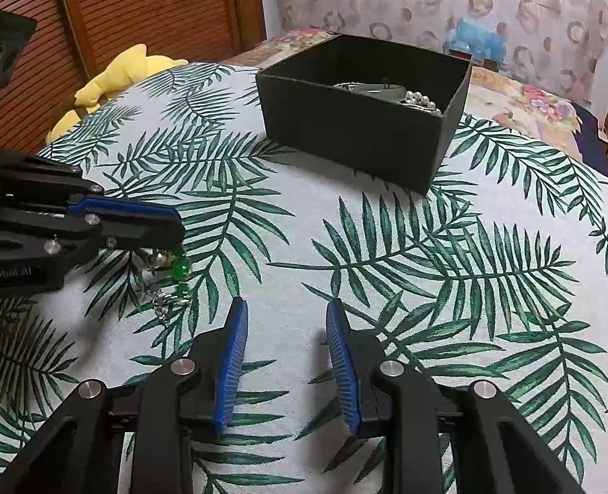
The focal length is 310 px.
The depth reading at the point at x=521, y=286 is 5.5 inches.
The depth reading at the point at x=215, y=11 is 38.2 inches.
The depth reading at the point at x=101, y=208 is 4.8 inches.
